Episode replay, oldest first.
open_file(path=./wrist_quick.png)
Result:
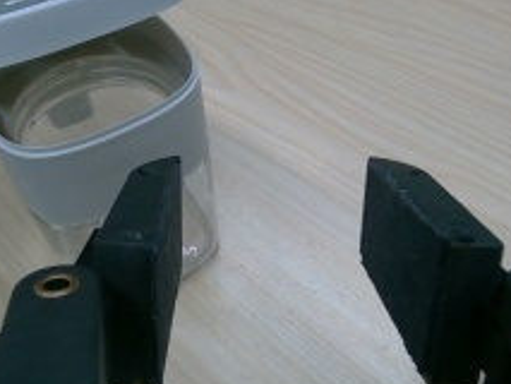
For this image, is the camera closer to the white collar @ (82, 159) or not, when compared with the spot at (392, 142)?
yep
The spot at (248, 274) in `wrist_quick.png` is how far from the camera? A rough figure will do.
10 inches
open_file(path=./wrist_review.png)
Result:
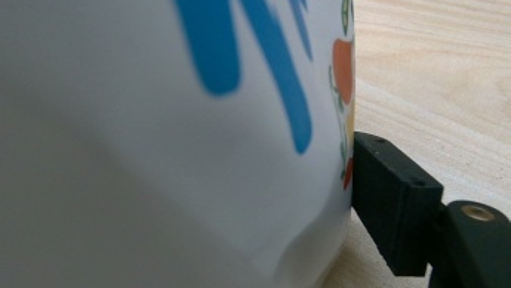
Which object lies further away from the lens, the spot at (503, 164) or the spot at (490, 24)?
the spot at (490, 24)
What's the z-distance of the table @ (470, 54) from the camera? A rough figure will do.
6 inches
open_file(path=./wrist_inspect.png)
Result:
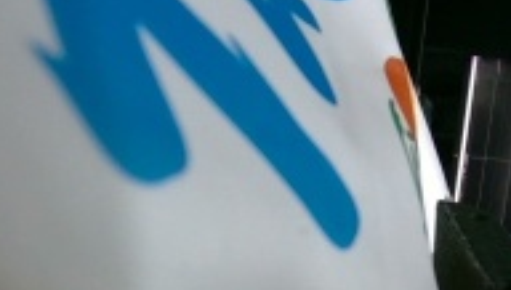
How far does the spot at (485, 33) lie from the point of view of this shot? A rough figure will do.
74 inches
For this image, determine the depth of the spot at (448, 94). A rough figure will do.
78 inches
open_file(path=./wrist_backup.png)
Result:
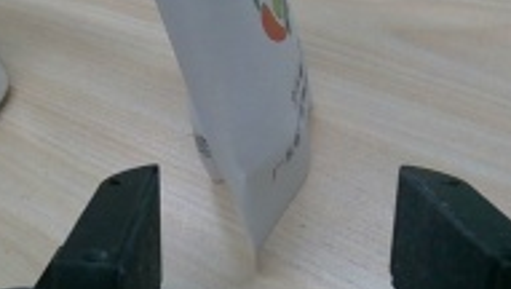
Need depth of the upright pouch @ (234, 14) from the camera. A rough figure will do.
5 inches
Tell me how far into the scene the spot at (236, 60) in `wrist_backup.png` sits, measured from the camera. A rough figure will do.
5 inches
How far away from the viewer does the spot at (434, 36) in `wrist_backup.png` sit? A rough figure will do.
9 inches
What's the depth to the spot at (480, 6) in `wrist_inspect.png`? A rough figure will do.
74 inches
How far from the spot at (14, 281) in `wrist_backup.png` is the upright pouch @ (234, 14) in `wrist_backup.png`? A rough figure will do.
4 inches
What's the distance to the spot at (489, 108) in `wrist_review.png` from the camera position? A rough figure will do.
5 inches
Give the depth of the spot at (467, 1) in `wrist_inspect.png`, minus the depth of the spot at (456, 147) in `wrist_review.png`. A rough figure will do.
70 inches
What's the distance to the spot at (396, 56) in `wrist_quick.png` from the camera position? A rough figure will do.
13 inches
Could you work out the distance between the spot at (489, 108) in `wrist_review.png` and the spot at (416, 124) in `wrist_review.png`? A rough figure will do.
1 inch
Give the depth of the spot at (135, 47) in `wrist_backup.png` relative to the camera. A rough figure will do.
9 inches
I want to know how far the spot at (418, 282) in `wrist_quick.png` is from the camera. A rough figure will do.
3 inches
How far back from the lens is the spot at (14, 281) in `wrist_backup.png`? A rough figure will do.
7 inches
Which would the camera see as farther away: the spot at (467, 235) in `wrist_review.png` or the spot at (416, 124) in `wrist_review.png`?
the spot at (416, 124) in `wrist_review.png`
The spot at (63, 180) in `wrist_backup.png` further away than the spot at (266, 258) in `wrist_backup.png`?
yep
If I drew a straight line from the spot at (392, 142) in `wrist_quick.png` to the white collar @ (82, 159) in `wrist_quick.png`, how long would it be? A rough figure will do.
7 inches
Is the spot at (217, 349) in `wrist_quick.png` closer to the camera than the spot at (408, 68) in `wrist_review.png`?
nope
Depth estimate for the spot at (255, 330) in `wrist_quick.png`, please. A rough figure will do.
9 inches
